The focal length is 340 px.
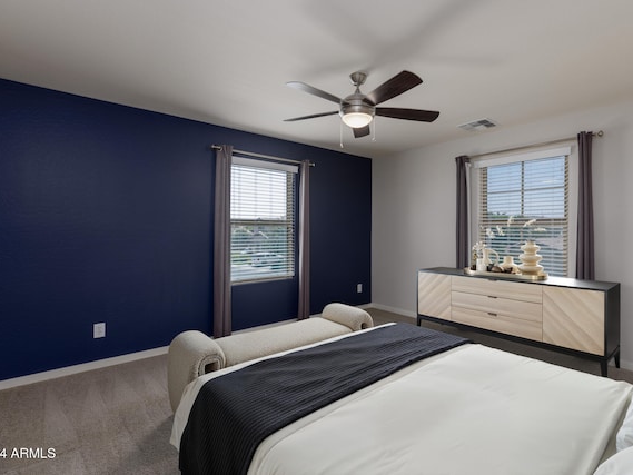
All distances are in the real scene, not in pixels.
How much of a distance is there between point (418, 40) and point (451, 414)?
2.19 metres

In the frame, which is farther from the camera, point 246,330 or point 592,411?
point 246,330

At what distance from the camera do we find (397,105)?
332cm

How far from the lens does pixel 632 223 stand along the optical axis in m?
3.13

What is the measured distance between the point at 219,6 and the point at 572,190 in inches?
147

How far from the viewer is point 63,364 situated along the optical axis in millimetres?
3207

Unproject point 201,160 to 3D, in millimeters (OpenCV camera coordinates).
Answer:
(-1318, -887, 4016)

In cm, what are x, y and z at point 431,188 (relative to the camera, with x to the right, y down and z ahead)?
(166, -70, 485)

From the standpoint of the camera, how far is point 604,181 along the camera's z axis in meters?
3.29

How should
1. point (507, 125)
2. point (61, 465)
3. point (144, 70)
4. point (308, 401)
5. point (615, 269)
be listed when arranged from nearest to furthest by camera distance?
point (308, 401) < point (61, 465) < point (144, 70) < point (615, 269) < point (507, 125)

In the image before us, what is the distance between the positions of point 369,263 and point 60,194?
4209mm

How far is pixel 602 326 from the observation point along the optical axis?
2.81 meters

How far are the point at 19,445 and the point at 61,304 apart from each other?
4.30 feet

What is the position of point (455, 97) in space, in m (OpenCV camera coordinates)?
(1.30, -1.31, 3.13)

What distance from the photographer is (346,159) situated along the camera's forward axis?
5.36 meters

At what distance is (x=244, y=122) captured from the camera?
13.1ft

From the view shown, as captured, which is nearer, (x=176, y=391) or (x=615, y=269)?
(x=176, y=391)

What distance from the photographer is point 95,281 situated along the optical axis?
3359 millimetres

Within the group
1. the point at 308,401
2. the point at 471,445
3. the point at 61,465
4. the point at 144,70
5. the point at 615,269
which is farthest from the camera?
the point at 615,269

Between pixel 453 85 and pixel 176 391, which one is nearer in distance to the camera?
pixel 176 391

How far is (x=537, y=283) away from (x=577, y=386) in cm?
194

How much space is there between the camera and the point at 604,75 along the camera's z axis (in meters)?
2.63

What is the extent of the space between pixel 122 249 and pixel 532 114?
4476 mm
